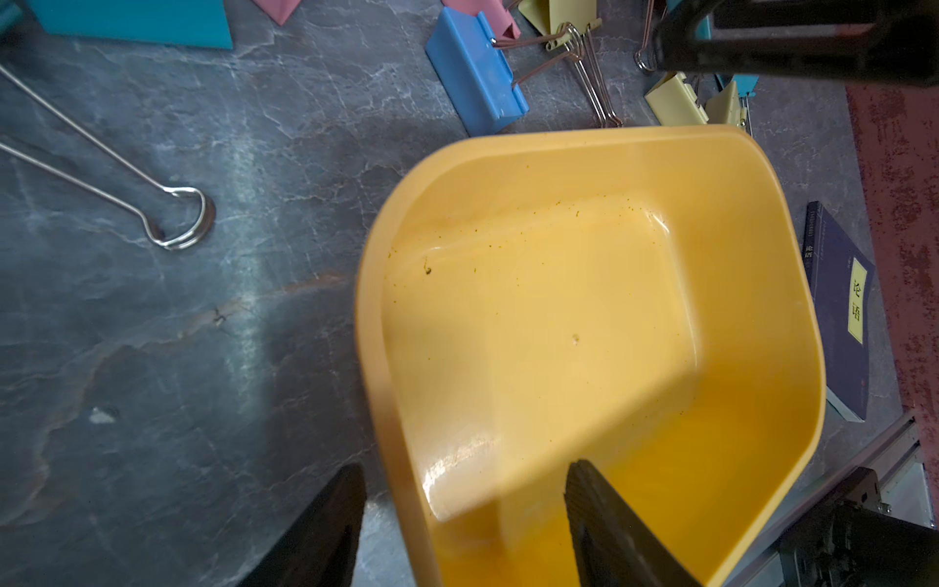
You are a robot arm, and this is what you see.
Specify the displacement of the fingertips to the pink clip at column 510, row 35, resolved along the gripper's left-right, up-down and forward-back axes.
A: left 2 centimetres, up 12 centimetres and forward 16 centimetres B: left 2 centimetres, down 12 centimetres and forward 16 centimetres C: right 2 centimetres, down 12 centimetres and forward 16 centimetres D: right 2 centimetres, up 12 centimetres and forward 16 centimetres
D
What move in the plane at right angles to the fingers makes the tool tip face the blue clip at column 471, row 66 head-on?
A: right 0 centimetres and up 11 centimetres B: right 0 centimetres and down 11 centimetres
A
Give me the depth of the blue clip at column 471, row 66.
A: 8 centimetres B: 5 centimetres C: 15 centimetres
C
